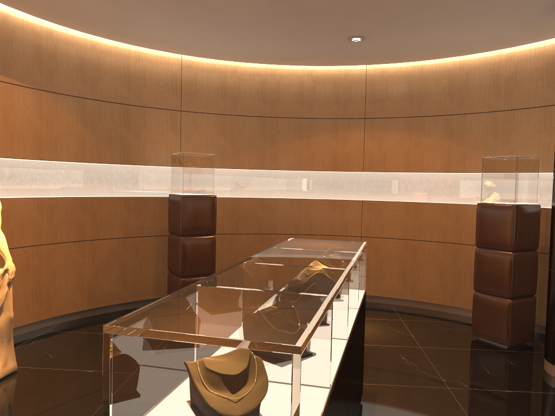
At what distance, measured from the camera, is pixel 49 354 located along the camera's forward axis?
4525 millimetres

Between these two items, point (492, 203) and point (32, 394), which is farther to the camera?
point (492, 203)

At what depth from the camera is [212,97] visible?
21.6 ft

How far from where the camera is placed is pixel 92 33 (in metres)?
5.44

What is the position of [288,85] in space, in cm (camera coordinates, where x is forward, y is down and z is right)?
(682, -174, 16)

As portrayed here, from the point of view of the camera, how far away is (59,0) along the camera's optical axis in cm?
447

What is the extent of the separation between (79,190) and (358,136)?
12.2ft

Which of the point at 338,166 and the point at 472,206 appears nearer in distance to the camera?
the point at 472,206

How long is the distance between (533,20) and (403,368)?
11.8ft

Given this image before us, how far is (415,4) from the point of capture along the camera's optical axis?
14.3 feet

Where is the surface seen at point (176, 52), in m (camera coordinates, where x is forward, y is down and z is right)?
(6.18, -2.00, -1.29)

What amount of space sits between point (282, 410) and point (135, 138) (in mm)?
5304

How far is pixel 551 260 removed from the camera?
14.2 feet

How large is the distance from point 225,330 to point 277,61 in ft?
18.4

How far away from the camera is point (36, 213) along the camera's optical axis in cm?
515

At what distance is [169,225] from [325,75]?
119 inches

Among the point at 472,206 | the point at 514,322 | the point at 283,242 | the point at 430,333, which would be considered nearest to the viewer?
the point at 283,242

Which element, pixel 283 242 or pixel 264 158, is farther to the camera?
pixel 264 158

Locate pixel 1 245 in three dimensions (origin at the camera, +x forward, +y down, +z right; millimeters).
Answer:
(3968, 306, -2279)

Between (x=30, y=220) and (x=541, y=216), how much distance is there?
564cm

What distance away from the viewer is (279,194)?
22.6ft

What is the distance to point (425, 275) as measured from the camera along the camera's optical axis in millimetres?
6473

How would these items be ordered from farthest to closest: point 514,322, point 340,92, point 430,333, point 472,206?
point 340,92 > point 472,206 > point 430,333 > point 514,322
